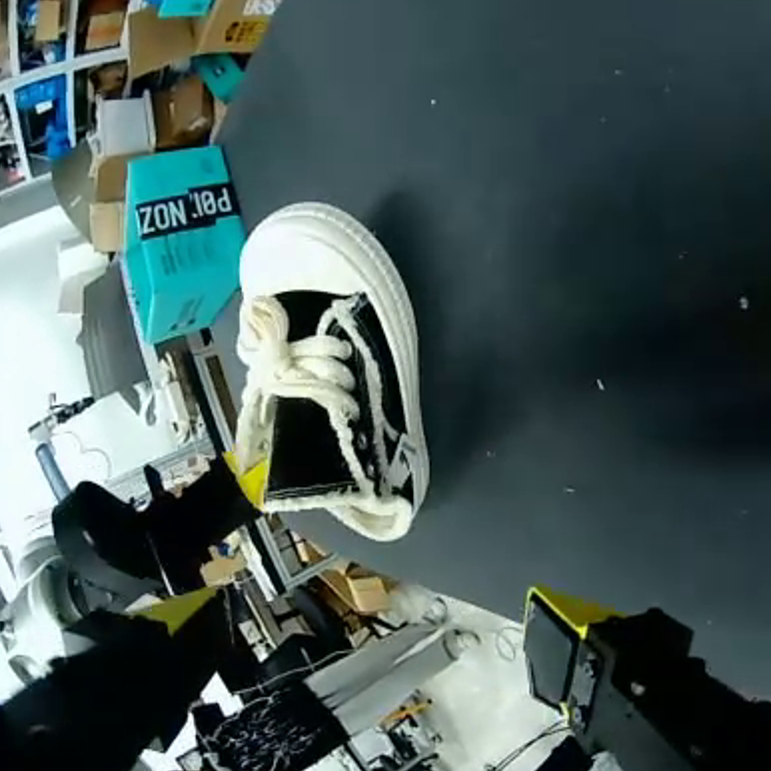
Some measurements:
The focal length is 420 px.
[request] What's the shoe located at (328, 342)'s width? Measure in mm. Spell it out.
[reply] Ninety-nine millimetres
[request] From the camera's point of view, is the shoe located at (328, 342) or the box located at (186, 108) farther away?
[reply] The box
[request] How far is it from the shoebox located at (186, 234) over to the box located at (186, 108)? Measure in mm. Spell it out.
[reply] One thousand five hundred twelve millimetres
